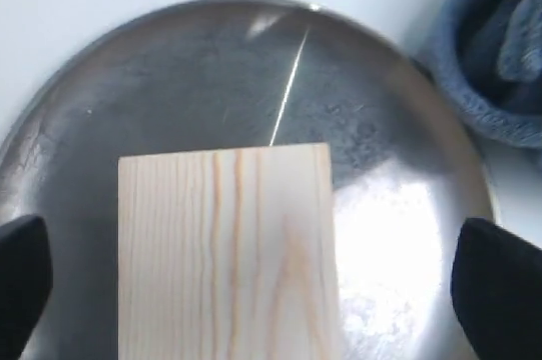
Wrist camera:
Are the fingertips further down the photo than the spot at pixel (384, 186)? Yes
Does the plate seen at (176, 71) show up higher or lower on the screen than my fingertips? Higher
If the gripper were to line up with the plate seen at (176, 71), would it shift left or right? Left
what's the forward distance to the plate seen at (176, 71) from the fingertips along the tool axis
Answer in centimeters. Approximately 16.7 cm
